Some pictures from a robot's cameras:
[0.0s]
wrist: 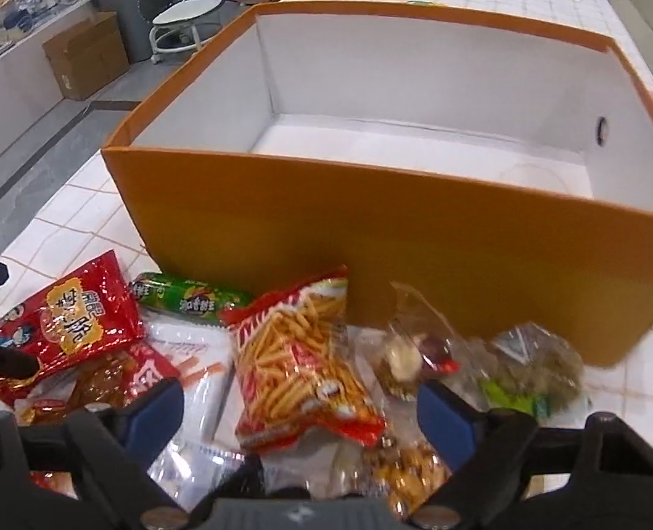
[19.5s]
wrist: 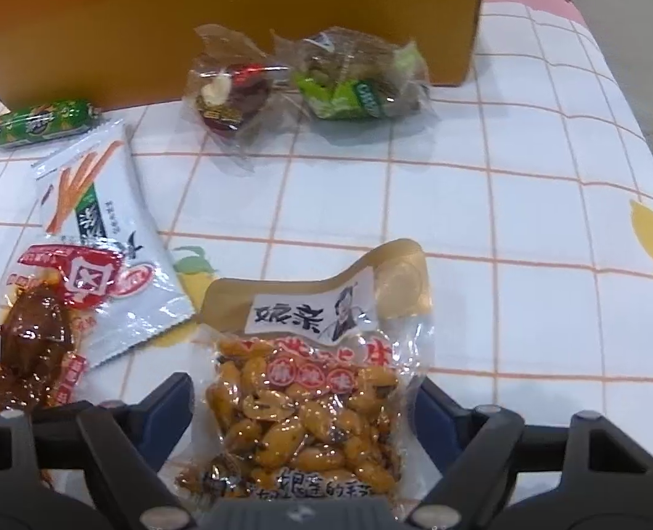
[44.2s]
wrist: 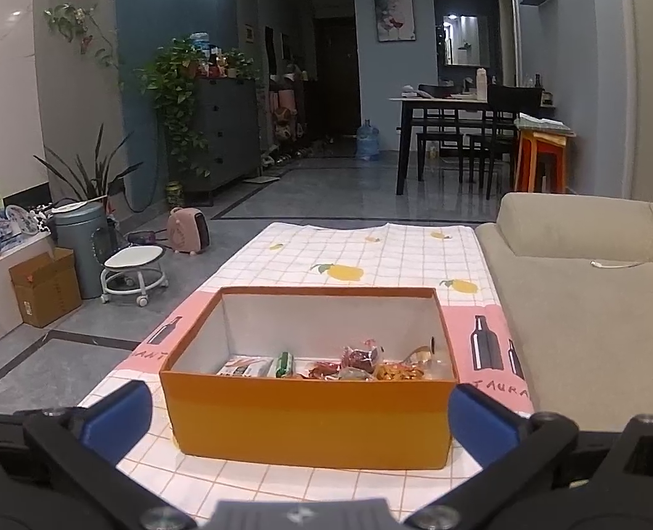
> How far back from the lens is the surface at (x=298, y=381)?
Estimated at 413 mm.
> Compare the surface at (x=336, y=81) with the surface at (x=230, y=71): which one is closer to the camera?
Going with the surface at (x=230, y=71).
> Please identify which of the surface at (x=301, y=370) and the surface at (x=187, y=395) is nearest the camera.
The surface at (x=187, y=395), I think.
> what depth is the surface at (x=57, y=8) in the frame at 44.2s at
It's 1909 mm away.
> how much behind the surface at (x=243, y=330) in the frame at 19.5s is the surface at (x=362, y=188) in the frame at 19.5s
Something like 58 mm.
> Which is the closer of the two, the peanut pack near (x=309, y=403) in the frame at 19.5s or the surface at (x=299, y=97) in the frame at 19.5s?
The peanut pack near (x=309, y=403) in the frame at 19.5s is closer to the camera.
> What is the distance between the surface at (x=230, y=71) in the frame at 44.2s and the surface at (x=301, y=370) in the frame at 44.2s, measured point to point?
Looks like 3614 mm.
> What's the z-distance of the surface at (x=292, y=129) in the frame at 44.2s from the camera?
The camera is 5566 mm from the surface at (x=292, y=129) in the frame at 44.2s.
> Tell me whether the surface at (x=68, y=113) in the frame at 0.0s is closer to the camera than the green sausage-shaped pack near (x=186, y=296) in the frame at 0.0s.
no
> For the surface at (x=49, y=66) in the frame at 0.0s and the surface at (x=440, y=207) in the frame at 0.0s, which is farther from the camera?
That would be the surface at (x=49, y=66) in the frame at 0.0s.
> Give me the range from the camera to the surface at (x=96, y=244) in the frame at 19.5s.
Close to 191 mm.
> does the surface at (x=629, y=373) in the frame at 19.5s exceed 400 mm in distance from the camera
no
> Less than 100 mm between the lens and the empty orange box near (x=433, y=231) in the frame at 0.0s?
no
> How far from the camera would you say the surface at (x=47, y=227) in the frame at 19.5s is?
About 200 mm.
